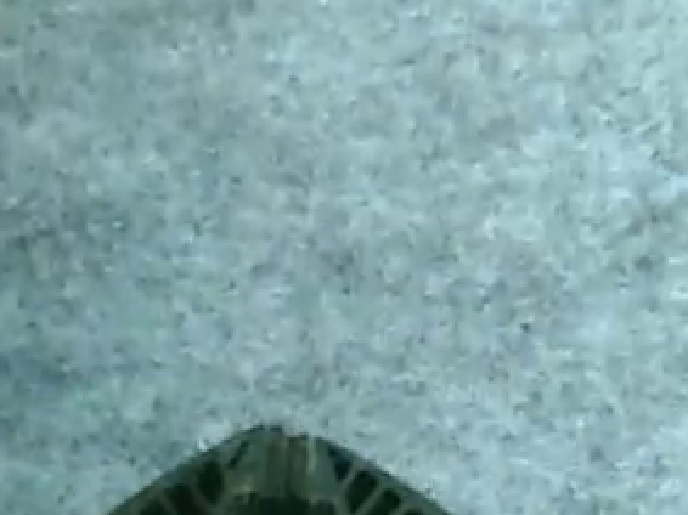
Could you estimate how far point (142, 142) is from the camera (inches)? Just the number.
6.0
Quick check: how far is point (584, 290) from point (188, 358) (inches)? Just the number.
2.2
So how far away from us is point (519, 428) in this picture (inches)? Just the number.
5.9
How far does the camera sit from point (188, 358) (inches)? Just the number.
5.8
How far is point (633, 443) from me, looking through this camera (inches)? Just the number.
5.9
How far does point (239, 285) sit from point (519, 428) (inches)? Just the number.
1.7
